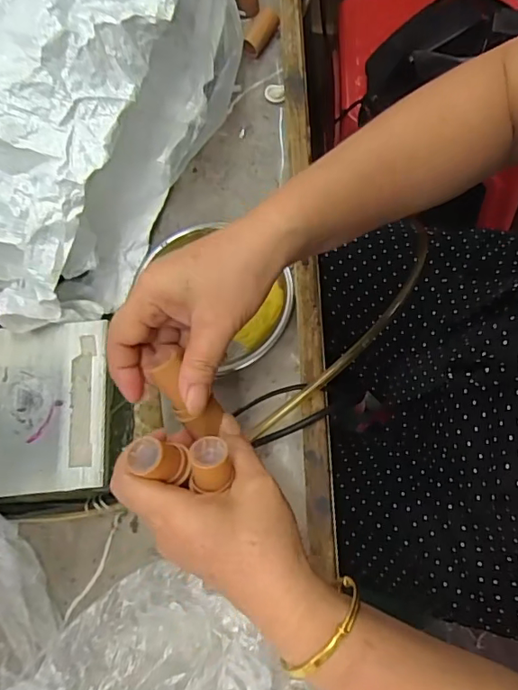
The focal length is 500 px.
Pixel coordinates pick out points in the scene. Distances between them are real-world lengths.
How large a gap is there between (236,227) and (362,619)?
9.28 inches

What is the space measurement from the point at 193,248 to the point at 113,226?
19.2 centimetres

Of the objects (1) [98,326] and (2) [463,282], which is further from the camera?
(2) [463,282]

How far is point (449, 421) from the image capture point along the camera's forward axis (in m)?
0.376

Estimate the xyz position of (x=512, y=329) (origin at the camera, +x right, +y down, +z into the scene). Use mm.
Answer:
(171, -10, 310)

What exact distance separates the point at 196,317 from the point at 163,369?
0.038 meters

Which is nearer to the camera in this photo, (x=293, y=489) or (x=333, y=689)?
(x=333, y=689)

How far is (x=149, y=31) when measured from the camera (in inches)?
15.52

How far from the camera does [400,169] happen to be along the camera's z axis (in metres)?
0.317

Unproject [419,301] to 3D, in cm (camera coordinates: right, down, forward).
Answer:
(16.9, -4.5, 49.9)

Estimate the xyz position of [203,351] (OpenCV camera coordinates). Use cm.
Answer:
(-2.9, 0.4, 30.4)

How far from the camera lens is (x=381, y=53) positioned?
0.661m

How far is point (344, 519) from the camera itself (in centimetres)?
47.4

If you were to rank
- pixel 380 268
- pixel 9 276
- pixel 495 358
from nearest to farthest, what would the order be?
pixel 495 358, pixel 9 276, pixel 380 268

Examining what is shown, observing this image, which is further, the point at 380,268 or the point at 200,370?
the point at 380,268

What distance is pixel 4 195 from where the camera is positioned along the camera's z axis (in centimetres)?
41.4

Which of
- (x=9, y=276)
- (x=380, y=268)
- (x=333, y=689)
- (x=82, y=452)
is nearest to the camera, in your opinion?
(x=333, y=689)

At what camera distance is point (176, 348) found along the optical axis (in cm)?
34.3

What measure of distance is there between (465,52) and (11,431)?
666mm

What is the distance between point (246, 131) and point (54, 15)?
0.565 ft

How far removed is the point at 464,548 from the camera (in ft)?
1.267

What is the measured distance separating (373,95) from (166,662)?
63.9 centimetres

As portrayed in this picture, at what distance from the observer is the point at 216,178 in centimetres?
48.3
